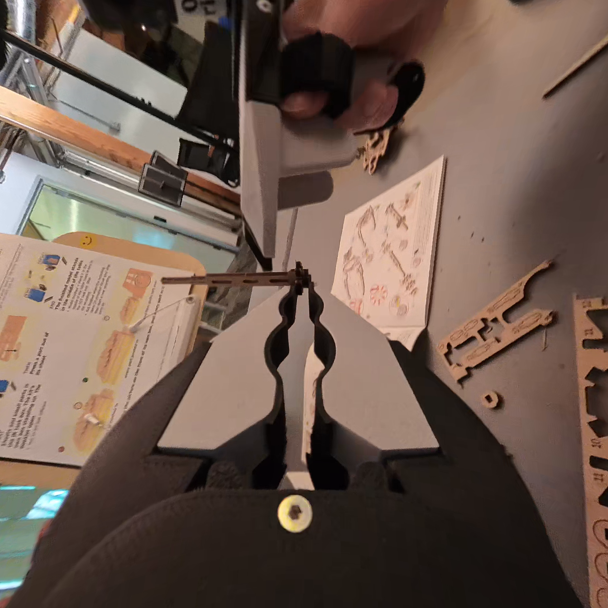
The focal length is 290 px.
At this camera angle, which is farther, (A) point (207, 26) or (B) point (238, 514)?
(A) point (207, 26)

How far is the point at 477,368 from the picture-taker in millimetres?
180

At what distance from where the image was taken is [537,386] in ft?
0.494

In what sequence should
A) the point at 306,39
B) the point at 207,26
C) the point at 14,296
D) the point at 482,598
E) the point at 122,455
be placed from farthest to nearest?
the point at 207,26 > the point at 14,296 > the point at 306,39 > the point at 122,455 > the point at 482,598

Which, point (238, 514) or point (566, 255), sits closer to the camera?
point (238, 514)

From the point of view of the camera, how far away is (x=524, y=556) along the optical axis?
1.84 inches

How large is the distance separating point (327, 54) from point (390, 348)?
0.444 ft

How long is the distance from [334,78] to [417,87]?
0.279ft

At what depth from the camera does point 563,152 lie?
0.174m

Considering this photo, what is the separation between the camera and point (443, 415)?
2.77 inches

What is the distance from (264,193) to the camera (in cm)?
13.2

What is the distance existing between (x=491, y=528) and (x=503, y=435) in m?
0.136

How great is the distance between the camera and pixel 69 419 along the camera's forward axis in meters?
0.369

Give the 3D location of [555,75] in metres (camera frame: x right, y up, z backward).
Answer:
(0.164, 0.149, -0.193)

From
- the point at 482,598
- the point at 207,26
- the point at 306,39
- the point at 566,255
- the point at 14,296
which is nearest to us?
the point at 482,598

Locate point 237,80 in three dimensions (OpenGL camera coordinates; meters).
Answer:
(-0.039, 0.129, -0.172)

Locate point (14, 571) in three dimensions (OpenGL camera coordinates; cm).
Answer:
(-333.8, -309.3, -322.6)

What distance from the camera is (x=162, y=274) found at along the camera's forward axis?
0.435 meters

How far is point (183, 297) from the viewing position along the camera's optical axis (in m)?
0.428

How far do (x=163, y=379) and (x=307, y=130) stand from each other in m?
0.132

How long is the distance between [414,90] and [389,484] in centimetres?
22.0

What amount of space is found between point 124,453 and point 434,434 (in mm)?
70
